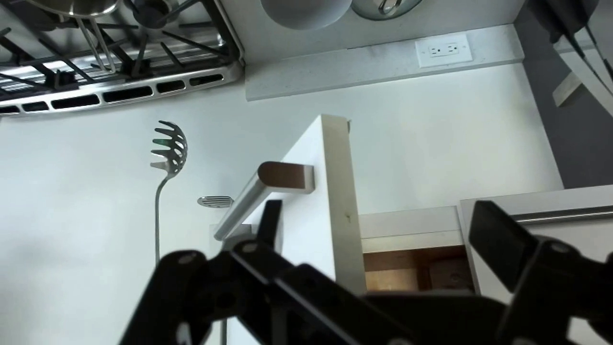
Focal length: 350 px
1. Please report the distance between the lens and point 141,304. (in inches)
Looks like 3.5 in.
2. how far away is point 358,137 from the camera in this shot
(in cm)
It's about 83.8 cm away.
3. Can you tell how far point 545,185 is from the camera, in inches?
I'd estimate 29.6 in.
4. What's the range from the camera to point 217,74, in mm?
Close to 898 mm.
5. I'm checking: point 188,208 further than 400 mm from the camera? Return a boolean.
true
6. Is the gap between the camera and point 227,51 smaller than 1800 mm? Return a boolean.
true
